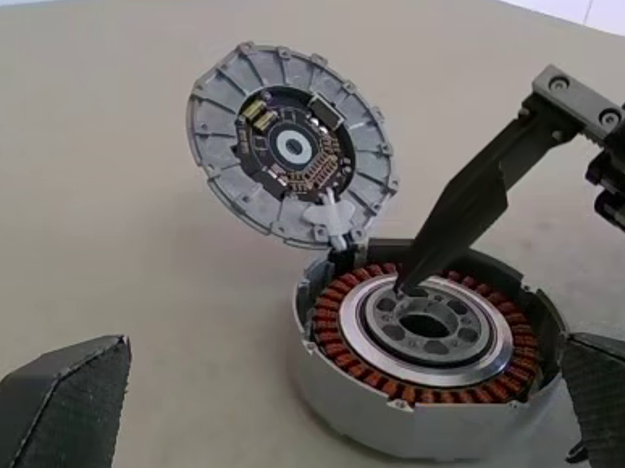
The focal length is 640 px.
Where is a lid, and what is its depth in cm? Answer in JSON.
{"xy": [293, 149], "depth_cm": 24.3}
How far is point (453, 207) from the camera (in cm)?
21.0
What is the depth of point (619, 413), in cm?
8.5
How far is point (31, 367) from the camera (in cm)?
8.2
